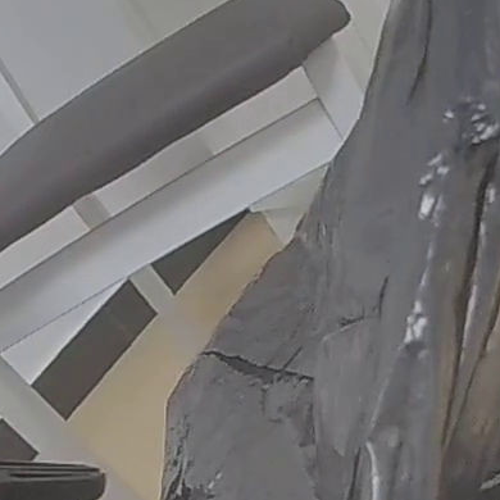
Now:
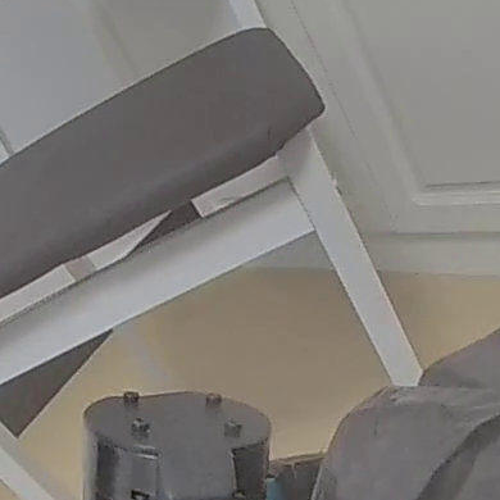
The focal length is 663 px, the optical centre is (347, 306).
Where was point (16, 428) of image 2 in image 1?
[63, 410]
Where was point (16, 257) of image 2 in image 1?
[28, 194]
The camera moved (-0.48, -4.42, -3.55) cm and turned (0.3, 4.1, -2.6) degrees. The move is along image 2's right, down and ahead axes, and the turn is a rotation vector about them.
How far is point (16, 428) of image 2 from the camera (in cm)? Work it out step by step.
Match in image 1: (63, 410)
Lens distortion: too large to triangulate
Depth by eye: about 109.0 cm
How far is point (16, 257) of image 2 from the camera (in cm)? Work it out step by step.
Match in image 1: (28, 194)
Lens distortion: too large to triangulate
Depth by eye: about 40.2 cm
